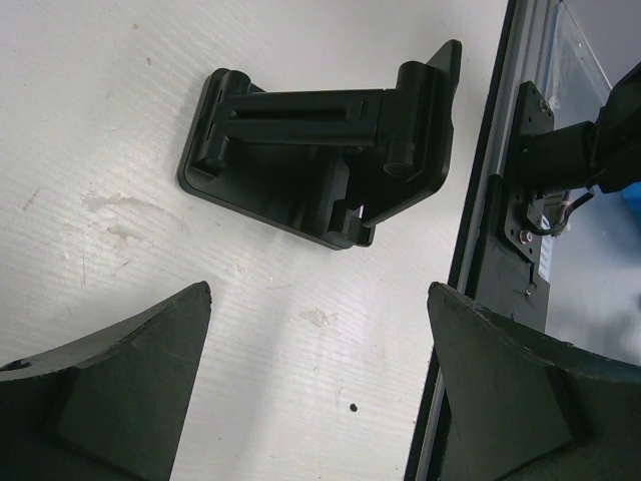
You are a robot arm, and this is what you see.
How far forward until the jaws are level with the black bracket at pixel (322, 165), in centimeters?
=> 10.5 cm
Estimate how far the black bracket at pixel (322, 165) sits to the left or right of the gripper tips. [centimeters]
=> 0.1 cm to the right
